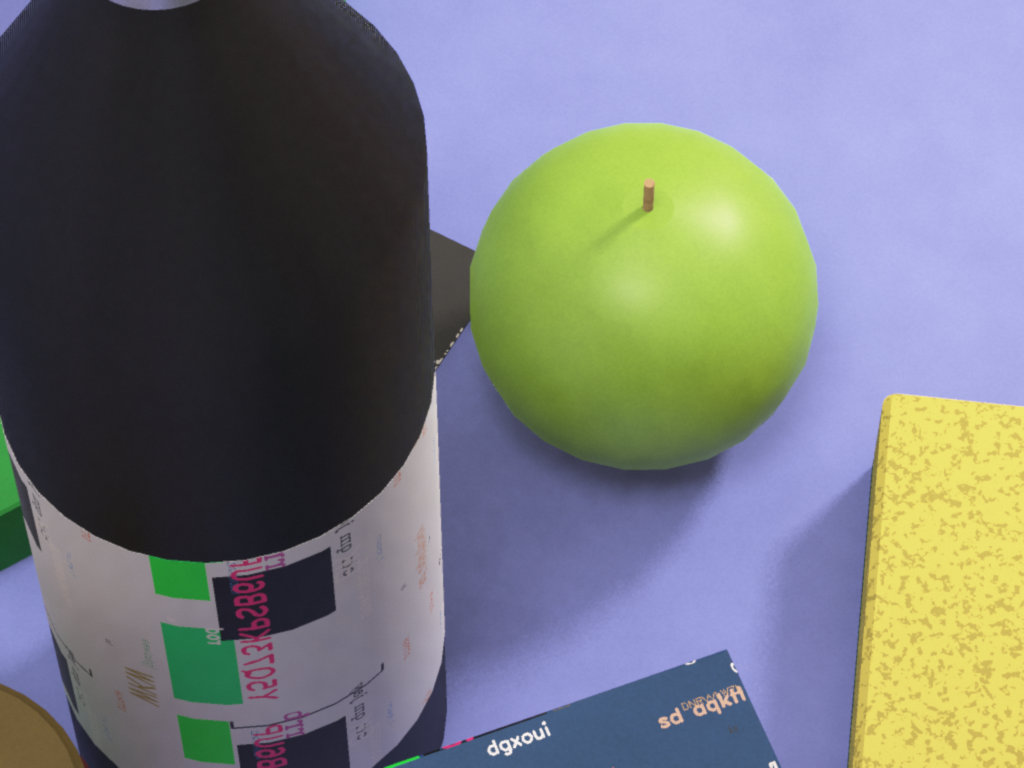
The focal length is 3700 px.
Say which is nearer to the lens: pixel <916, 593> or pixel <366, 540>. Pixel <366, 540>.
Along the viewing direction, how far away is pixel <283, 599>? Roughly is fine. Roughly 29in.
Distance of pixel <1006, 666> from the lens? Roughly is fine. Roughly 33in.
